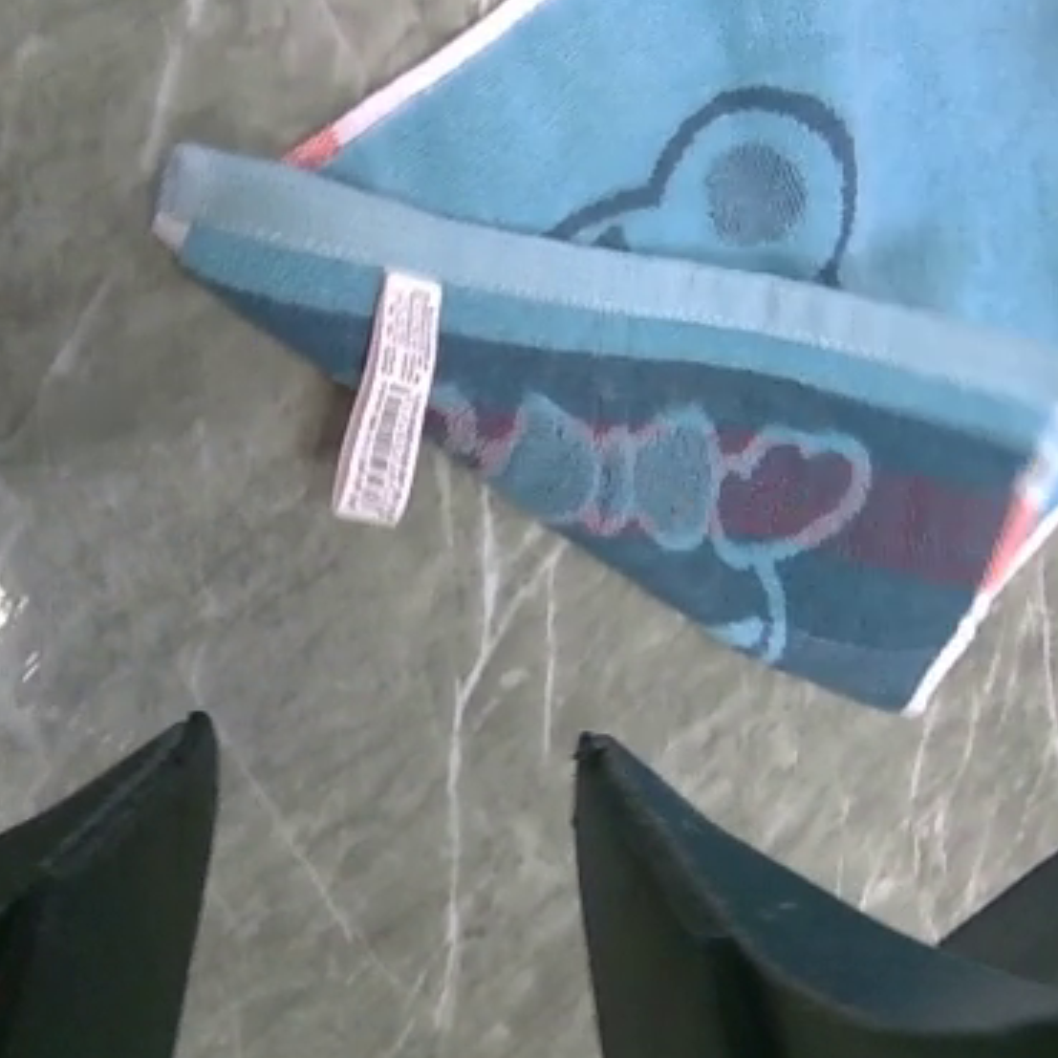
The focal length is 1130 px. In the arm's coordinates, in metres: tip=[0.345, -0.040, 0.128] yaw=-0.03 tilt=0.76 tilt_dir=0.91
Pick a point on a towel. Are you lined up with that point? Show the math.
Towel: pixel (827, 239)
Going straight down, the gripper lands at: (152, 565)
Error right in the image ≈ 0.195 m
Error up in the image ≈ 0.074 m
Image right, in the arm's axes = (cos(yaw), sin(yaw)) = (cos(-0.03), sin(-0.03)) = (1.000, -0.030)
Image up, in the arm's axes = (-sin(yaw), cos(yaw)) = (0.030, 1.000)
Move = error right · image right + error up · image up = 0.195 · (1.000, -0.030) + 0.074 · (0.030, 1.000) = (0.197, 0.068) m
Target = tip + move = (0.345, -0.040) + (0.197, 0.068) = (0.542, 0.028) m
Length of the move = √(0.197² + 0.068²) = 0.208 m
Lined up (within 0.02 m)? 0.208 ≥ 0.02, so no
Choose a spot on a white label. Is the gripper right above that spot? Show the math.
White label: pixel (379, 448)
Going straight down, the gripper lands at: (152, 565)
Error right in the image ≈ 0.044 m
Error up in the image ≈ 0.026 m
Image right, in the arm's axes = (cos(yaw), sin(yaw)) = (cos(-0.03), sin(-0.03)) = (1.000, -0.030)
Image up, in the arm's axes = (-sin(yaw), cos(yaw)) = (0.030, 1.000)
Move = error right · image right + error up · image up = 0.044 · (1.000, -0.030) + 0.026 · (0.030, 1.000) = (0.045, 0.025) m
Target = tip + move = (0.345, -0.040) + (0.045, 0.025) = (0.390, -0.015) m
Length of the move = √(0.045² + 0.025²) = 0.051 m
Lined up (within 0.02 m)? 0.051 ≥ 0.02, so no
